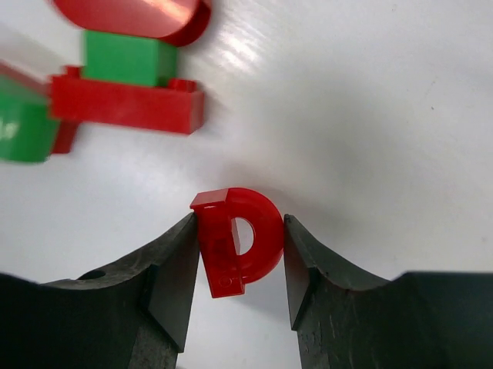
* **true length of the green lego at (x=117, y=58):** 0.040 meters
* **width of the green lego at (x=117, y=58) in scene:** 0.019 meters
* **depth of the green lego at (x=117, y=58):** 0.124 meters
